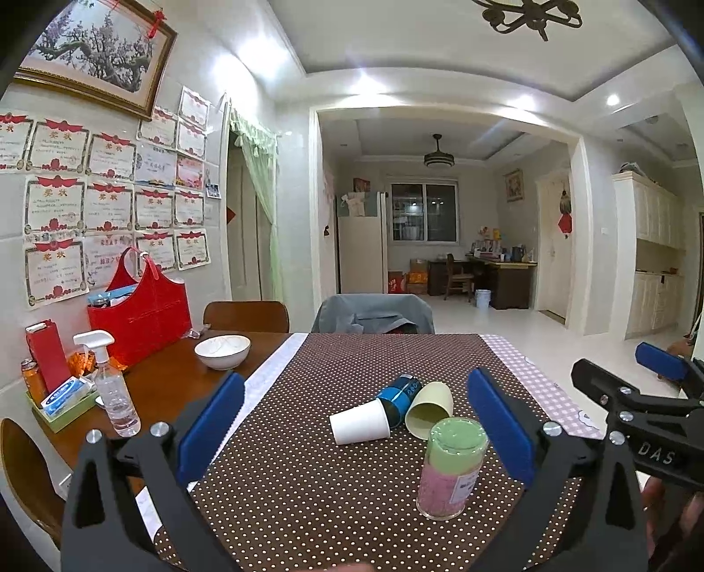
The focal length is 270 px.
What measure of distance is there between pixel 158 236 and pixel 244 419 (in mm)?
1011

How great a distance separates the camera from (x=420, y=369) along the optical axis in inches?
26.78

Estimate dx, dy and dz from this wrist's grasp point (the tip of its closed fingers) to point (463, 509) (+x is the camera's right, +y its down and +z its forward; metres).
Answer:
(0.143, 0.245, 0.119)

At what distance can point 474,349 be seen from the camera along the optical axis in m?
0.78

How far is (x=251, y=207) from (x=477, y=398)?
2651mm

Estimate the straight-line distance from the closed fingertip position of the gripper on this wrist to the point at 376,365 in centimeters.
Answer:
60.8

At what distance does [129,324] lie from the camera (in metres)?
0.65

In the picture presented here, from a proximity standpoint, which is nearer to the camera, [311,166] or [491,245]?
[311,166]

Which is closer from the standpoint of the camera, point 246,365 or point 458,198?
point 246,365

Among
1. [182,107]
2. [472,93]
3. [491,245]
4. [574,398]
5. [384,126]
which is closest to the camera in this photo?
[182,107]

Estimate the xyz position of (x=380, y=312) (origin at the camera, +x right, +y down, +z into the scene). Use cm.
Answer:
(11.9, 7.7, 118.4)

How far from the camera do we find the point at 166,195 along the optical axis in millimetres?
1019

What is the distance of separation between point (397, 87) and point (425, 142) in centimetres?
201.2

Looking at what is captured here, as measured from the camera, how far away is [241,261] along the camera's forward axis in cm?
244.8

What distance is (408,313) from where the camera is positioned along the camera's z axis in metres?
1.16

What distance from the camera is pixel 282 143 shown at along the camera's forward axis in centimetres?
236.6

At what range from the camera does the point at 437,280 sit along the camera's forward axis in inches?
189.24

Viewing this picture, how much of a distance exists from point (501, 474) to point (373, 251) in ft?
12.77

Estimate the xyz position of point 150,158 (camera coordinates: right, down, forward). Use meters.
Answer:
(-0.922, -0.620, 0.854)

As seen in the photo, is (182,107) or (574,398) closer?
(182,107)

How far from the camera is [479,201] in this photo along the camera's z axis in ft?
15.70

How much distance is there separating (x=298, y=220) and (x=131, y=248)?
6.000ft

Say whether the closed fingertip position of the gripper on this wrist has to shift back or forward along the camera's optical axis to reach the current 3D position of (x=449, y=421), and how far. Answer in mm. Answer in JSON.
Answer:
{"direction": "forward", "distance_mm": 142}

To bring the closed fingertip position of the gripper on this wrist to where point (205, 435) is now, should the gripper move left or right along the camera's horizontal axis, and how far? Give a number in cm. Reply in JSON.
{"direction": "left", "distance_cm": 5.0}

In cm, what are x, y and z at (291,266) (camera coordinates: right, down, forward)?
(-59.9, -27.8, 257.9)

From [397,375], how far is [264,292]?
2.17 metres

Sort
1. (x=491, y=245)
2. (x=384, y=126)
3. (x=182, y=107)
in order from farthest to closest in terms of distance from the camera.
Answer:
(x=491, y=245), (x=384, y=126), (x=182, y=107)
